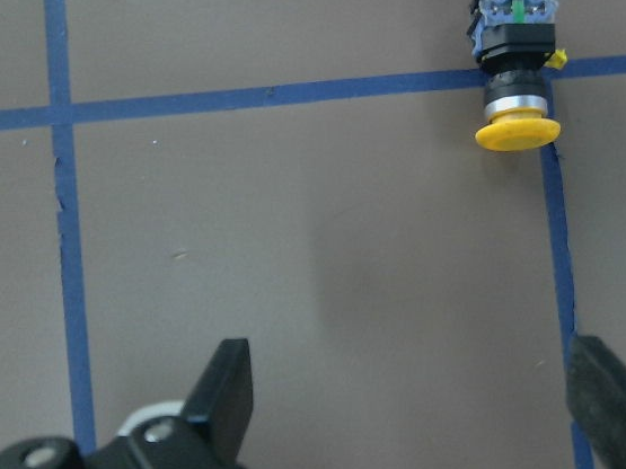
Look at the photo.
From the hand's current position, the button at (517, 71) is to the right.
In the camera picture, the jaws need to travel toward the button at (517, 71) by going up.
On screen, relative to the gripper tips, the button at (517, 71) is higher.
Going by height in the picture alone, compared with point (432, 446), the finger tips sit higher.
